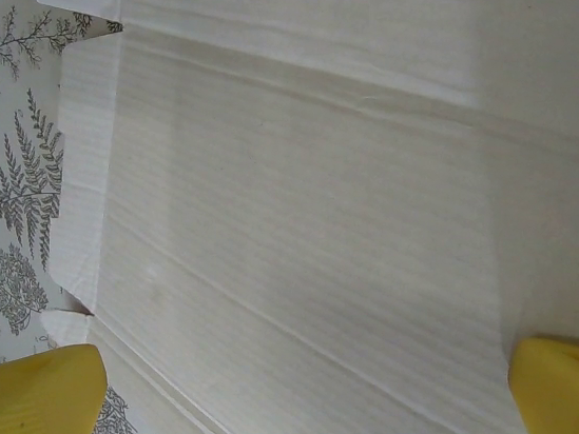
Relative to the camera, the point at (540, 298) sits at a depth of 4 inches.
The estimated depth of the point at (177, 58) from the camera is 6 inches.
The estimated depth of the point at (350, 417) from the camera is 5 inches.
In this image, the depth of the point at (20, 140) is roughly 8 inches.
The z-distance from the camera to the point at (247, 198) is 5 inches.
The Euclidean distance from the point at (350, 417) to the point at (247, 198) measures 3 inches.
From the look of it, the point at (20, 387) is 3 inches from the camera.
The camera is separated from the point at (351, 391) by 5 inches.
